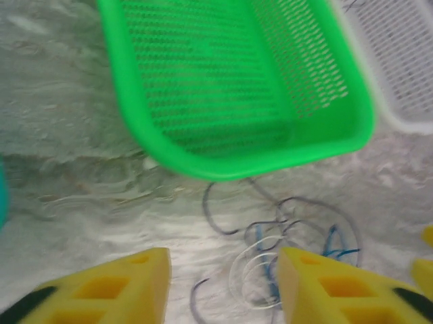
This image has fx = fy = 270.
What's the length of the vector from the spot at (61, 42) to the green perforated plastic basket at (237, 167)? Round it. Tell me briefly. Straight line: 22 cm.
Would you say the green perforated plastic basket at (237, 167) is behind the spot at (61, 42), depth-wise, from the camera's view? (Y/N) N
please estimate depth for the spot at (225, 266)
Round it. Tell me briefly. 26 cm or so.
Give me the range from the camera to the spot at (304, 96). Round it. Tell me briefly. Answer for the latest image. Roughly 34 cm from the viewpoint.
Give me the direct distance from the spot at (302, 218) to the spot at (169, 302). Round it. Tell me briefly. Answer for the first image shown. About 18 cm.
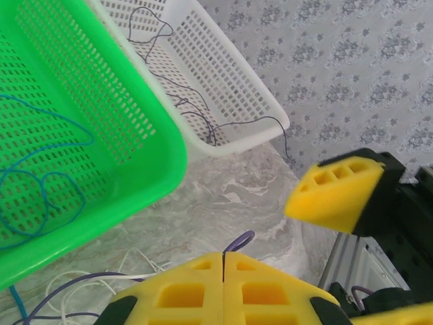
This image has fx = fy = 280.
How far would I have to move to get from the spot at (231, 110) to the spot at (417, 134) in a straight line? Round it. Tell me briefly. Just about 37 cm.
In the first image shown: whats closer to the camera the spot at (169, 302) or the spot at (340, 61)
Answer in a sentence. It's the spot at (169, 302).
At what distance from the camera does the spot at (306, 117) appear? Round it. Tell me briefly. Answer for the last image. 64 cm.
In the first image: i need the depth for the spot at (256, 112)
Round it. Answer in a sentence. It's about 34 cm away.
